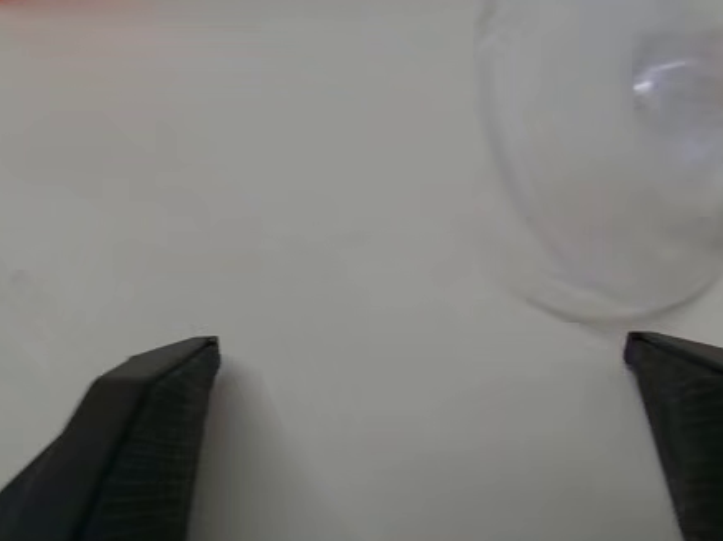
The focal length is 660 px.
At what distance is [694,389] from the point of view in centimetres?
8.0

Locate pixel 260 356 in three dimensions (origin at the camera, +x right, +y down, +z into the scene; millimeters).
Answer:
(-17, 14, 108)

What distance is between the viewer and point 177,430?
0.263 feet

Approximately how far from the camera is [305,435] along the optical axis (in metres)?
0.100

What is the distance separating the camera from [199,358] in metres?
0.089

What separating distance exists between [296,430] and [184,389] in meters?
0.023

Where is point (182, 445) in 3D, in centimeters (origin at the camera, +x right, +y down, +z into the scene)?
(-2.3, 2.3, 8.3)

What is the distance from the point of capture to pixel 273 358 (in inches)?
4.26

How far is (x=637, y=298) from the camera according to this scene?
11.7 cm

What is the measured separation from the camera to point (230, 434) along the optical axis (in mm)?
100

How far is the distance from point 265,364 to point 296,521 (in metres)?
0.027

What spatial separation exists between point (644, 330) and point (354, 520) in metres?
0.060

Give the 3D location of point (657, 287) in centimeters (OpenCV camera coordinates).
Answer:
(5.4, 0.3, 11.9)

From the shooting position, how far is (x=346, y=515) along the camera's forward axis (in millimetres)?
92

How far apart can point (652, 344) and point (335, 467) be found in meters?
0.049

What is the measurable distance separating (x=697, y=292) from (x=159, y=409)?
9.6cm

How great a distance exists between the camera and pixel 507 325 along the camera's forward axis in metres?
0.113
